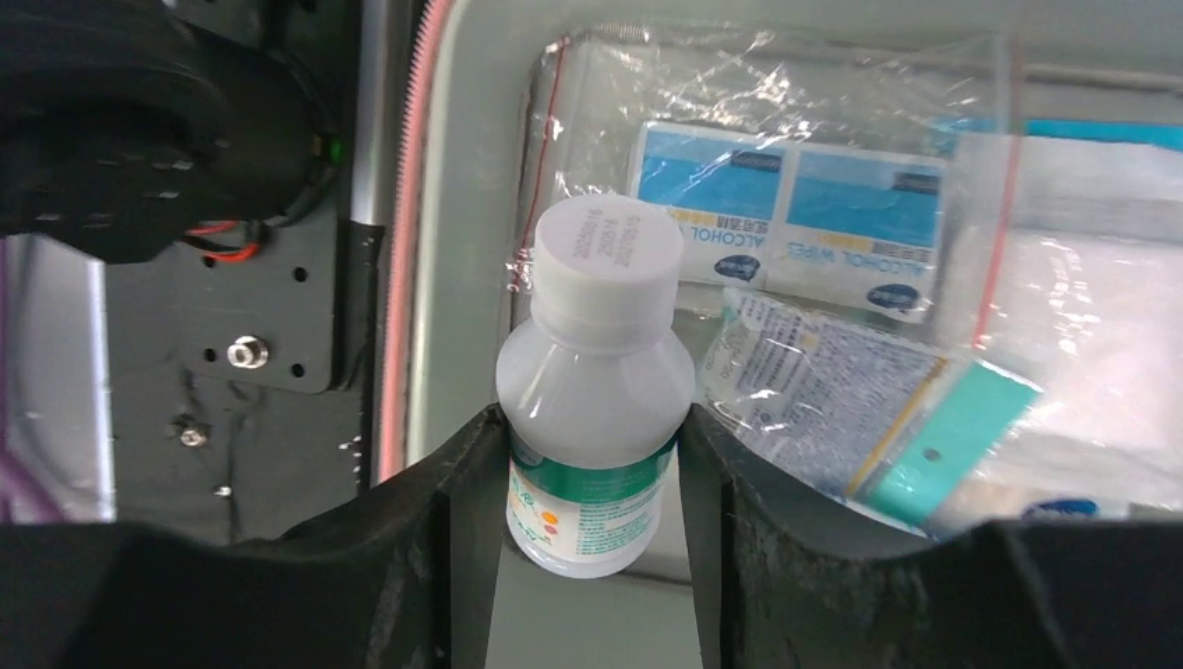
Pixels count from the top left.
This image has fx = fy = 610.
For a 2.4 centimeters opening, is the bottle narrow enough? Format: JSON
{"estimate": false}

